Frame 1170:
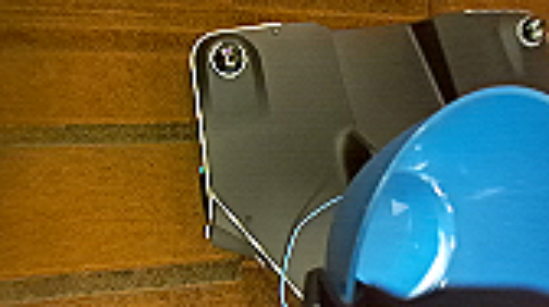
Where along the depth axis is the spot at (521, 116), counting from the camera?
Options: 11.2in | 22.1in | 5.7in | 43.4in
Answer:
5.7in
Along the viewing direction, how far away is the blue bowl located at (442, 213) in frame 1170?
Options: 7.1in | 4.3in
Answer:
7.1in
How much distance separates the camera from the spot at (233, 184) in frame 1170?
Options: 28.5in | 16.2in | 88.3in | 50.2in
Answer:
16.2in
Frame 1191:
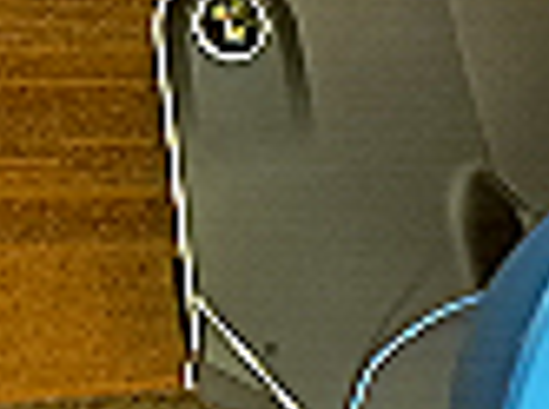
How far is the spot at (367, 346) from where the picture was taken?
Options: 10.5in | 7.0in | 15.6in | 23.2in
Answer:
15.6in
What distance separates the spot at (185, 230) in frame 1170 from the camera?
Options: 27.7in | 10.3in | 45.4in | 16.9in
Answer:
27.7in
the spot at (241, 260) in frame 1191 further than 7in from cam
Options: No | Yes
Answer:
Yes
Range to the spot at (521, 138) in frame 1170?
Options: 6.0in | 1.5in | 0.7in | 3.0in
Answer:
6.0in
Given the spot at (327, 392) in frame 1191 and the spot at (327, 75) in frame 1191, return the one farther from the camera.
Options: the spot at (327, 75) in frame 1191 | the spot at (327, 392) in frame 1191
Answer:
the spot at (327, 75) in frame 1191
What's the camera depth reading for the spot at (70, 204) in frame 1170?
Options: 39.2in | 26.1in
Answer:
26.1in
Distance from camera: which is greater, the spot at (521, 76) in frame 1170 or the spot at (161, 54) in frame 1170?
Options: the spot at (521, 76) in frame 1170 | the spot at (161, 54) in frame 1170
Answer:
the spot at (161, 54) in frame 1170
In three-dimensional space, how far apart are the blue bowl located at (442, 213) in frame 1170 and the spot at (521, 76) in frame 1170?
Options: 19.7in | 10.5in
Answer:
19.7in
